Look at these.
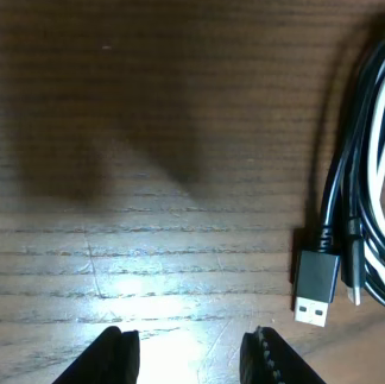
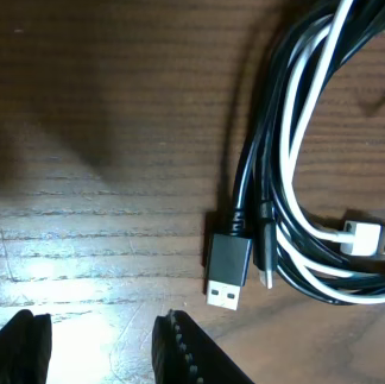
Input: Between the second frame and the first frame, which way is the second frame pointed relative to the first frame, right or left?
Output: Right
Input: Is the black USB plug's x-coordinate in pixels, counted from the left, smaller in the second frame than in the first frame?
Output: Yes
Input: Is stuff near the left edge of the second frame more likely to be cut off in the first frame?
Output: No
